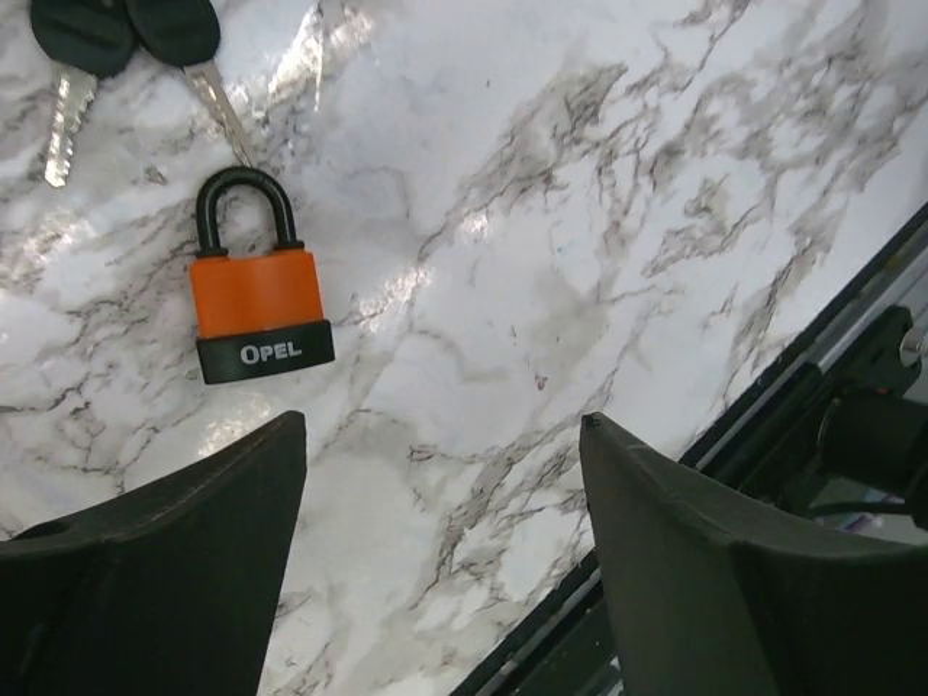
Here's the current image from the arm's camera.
Operator: In relation to the padlock seen at [266, 326], is the key seen at [84, 35] right or left in the image?
Robot: left
Operator: In the frame, are the jaws right or left of the shackle seen at [229, 177]?
Robot: right
Operator: To get the shackle seen at [229, 177] to the key seen at [84, 35], which way does it have to go in the frame: down or up?
Robot: up
Operator: When the shackle seen at [229, 177] is moved to the padlock seen at [266, 326], is the motion up or down in the image?
Robot: down
